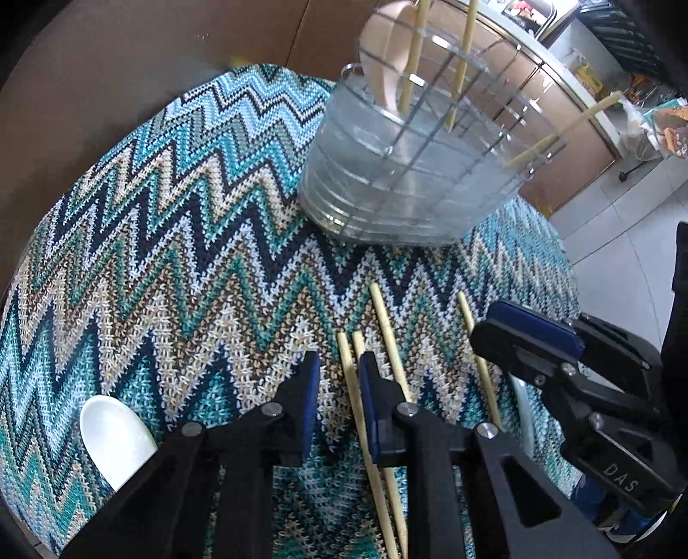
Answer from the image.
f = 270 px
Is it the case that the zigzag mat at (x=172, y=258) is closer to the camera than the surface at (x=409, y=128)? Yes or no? no
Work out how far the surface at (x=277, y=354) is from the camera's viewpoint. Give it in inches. 5.1 inches from the camera.
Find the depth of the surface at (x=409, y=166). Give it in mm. Estimated at 115 millimeters.
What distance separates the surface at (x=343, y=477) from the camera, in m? It's about 0.113 meters away.
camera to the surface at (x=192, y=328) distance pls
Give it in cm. Estimated at 11.9 centimeters.
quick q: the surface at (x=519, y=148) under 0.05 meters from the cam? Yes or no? no
